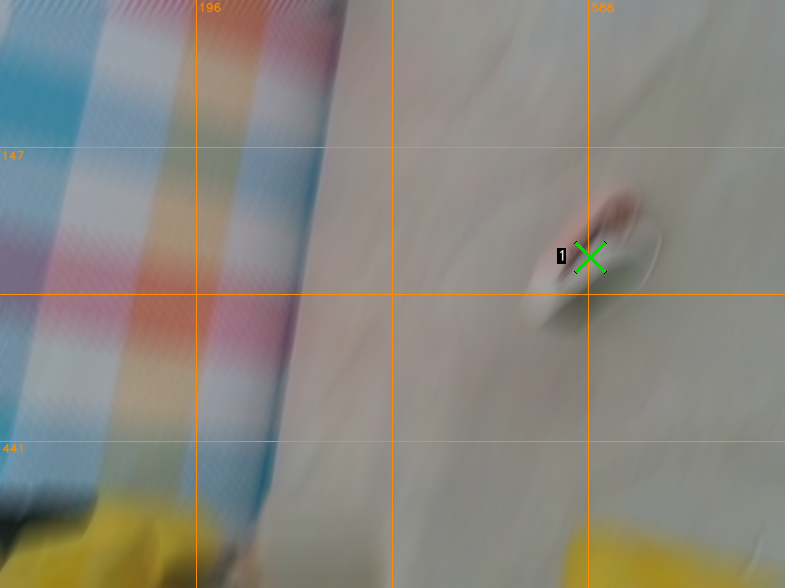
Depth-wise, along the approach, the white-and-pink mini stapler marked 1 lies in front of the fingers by 23.6 cm.
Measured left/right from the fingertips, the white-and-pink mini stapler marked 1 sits 11.5 cm to the right.
